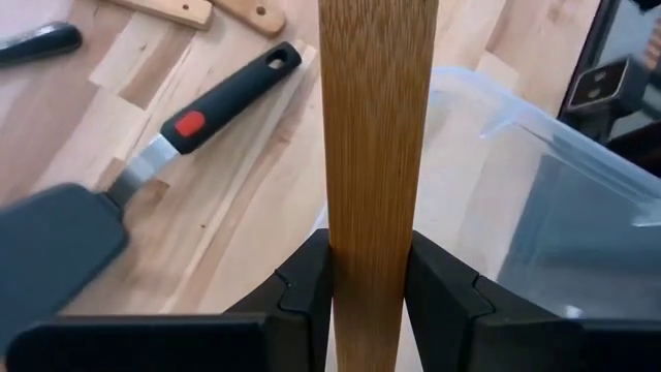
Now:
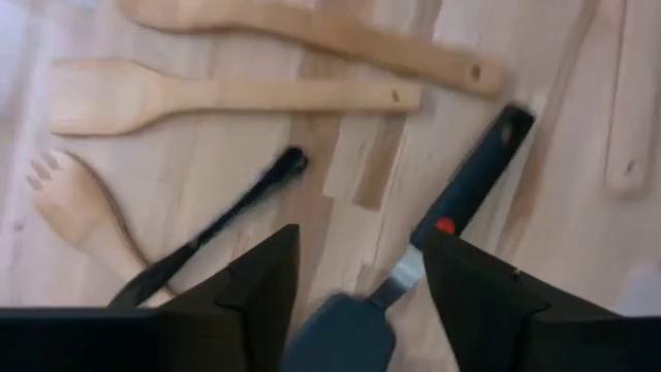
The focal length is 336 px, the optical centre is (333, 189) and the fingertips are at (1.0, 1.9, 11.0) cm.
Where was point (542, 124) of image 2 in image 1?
[309, 71]
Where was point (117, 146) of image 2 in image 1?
out of view
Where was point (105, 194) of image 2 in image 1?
out of view
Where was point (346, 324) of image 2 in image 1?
[67, 213]
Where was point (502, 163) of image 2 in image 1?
[266, 84]
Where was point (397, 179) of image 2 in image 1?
[172, 85]
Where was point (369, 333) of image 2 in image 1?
[94, 226]
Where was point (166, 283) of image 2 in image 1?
out of view
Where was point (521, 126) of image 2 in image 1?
[287, 59]
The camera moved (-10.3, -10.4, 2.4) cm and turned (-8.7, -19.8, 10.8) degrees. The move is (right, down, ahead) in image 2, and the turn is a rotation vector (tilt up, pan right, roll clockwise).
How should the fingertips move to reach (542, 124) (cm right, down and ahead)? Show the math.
Same point in image 1: (309, 71)
Lens distortion: small
Without the rotation = (309, 71) rotated by (8.7, 19.8, -10.8) degrees = (400, 2)
Parallax in x = 400 − 542 = -142 px
Pixels from centre = 400 − 333 = 67 px
Depth = (focal length × move right − pixels from centre × move ahead) ÷ parallax = (336 × (-10.3) − 67 × 2.4) ÷ (-142) = (-3460.8 − 160.8) ÷ (-142) = -3621.6 ÷ (-142) = 25.5 cm
Right of the camera ≈ 16.1 cm
Down from the camera ≈ -5.0 cm
From the fingertips = (right, down, depth) − fingertips = (16.1, -5.0, 25.5) − (1.0, 1.9, 11.0) = (15.1, -6.9, 14.5) cm
If I closed now, would that point be between the fingertips? no
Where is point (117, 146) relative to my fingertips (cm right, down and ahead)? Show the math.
Same point in image 1: out of view, so can't triangulate
Estimated depth ≈ 28.5 cm
Right of the camera ≈ -18.6 cm
Down from the camera ≈ -3.7 cm
From the fingertips = (right, down, depth) − fingertips = (-18.6, -3.7, 28.5) − (1.0, 1.9, 11.0) = (-19.6, -5.6, 17.5) cm
If I closed now, would that point be between the fingertips? no
